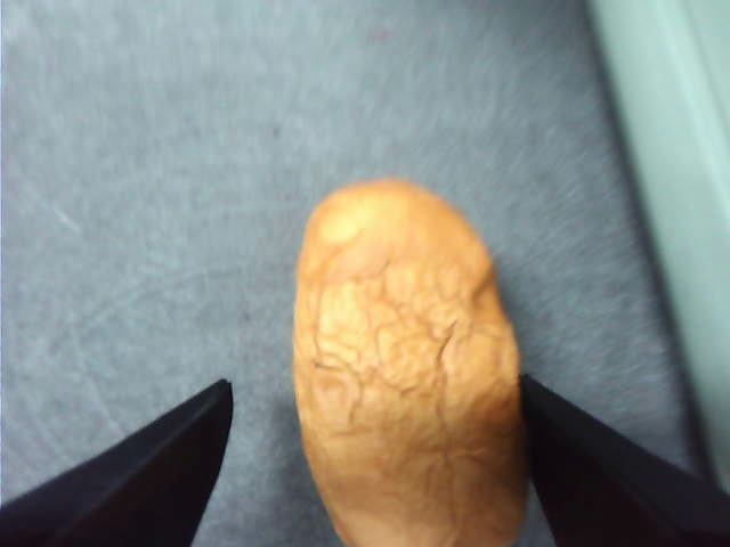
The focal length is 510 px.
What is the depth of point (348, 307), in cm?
10.6
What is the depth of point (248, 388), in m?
0.147
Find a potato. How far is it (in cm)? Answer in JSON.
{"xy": [399, 366], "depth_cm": 10.2}
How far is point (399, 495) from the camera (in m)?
0.099
